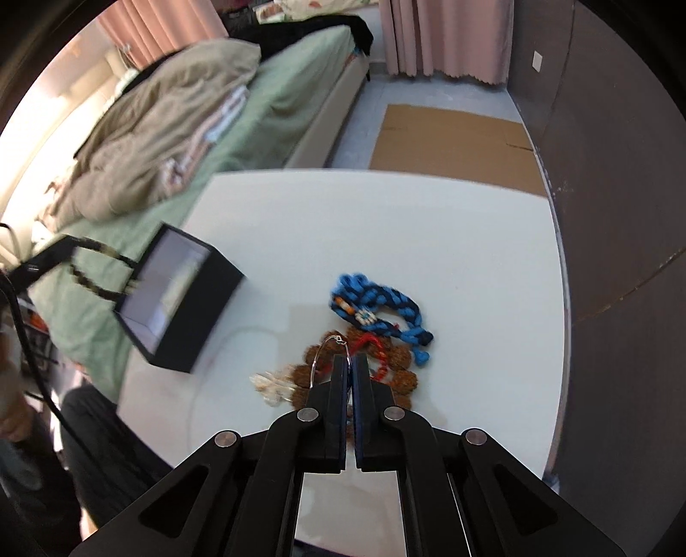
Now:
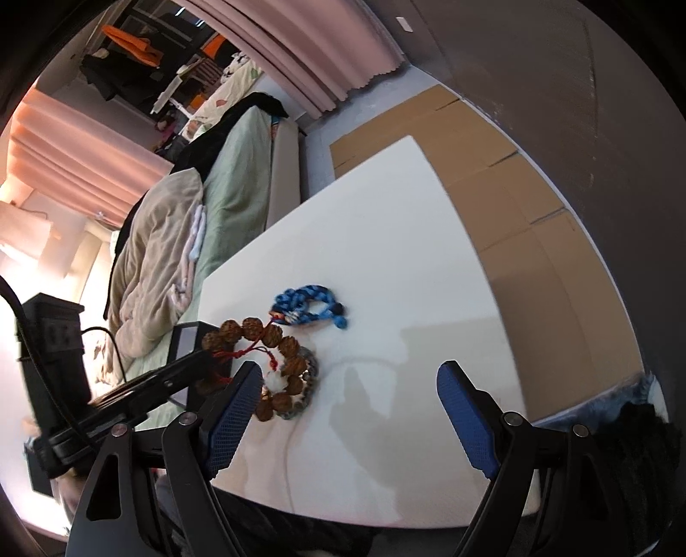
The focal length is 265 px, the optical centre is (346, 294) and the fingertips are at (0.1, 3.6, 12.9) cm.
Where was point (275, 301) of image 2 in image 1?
[341, 282]
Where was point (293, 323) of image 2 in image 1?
[365, 326]
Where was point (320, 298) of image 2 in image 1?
[404, 314]
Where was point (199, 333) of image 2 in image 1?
[204, 255]
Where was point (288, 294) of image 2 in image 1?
[361, 283]
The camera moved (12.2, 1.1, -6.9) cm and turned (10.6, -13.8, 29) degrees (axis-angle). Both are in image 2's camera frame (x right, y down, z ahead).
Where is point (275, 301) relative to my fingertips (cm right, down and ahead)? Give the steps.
Match in image 1: (341, 282)
Lens distortion: small
With the camera's turn undone = (341, 282) rotated by (-10.6, 13.8, -29) degrees = (411, 317)
Parallax in x = 411 - 275 = 136 px
Pixels from centre = 411 - 346 = 65 px
Depth = (focal length × move right - pixels from centre × move ahead) / parallax = (265 × 12.2 - 65 × (-6.9)) / 136 = (3233 - (-448.5)) / 136 = 3681.5 / 136 = 27.1 cm
Right of the camera ≈ -7.5 cm
Down from the camera ≈ 0.7 cm
Offset = (right, down, depth) - fingertips = (-7.5, 0.7, 27.1) - (0.1, 3.6, 12.9) = (-7.6, -2.9, 14.2) cm
Between the fingers? no
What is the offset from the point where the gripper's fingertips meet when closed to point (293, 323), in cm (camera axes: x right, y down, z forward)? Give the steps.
Match in image 1: (365, 326)
Lens distortion: small
With the camera's turn undone = (365, 326) rotated by (-10.6, 13.8, -29) degrees = (459, 347)
Parallax in x = 459 - 293 = 166 px
Pixels from centre = 459 - 346 = 113 px
Depth = (focal length × move right - pixels from centre × move ahead) / parallax = (265 × 12.2 - 113 × (-6.9)) / 166 = (3233 - (-779.7)) / 166 = 4012.7 / 166 = 24.2 cm
Right of the camera = (x - centre x) × depth / focal length = (293 - 346) × 24.2 / 265 = -4.8 cm
Down from the camera = (y - centre y) × depth / focal length = (323 - 294) × 24.2 / 265 = 2.6 cm
Offset = (right, down, depth) - fingertips = (-4.8, 2.6, 24.2) - (0.1, 3.6, 12.9) = (-4.9, -1.0, 11.3) cm
Between the fingers? no
